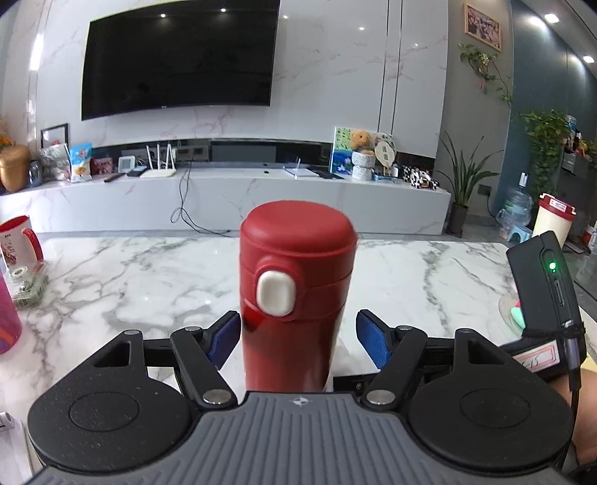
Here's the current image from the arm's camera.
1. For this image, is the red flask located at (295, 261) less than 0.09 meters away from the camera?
No.
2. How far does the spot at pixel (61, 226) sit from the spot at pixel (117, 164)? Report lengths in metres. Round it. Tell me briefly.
About 0.6 meters.
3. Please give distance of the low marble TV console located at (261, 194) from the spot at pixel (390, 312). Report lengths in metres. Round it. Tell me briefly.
About 1.2 meters.
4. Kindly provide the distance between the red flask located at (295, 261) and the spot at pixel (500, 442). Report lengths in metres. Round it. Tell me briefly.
Estimated: 0.1 meters.
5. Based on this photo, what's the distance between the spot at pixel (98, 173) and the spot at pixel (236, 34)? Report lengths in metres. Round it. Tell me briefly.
approx 1.2 meters
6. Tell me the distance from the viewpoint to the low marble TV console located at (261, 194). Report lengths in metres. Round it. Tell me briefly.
Roughly 1.5 meters from the viewpoint.
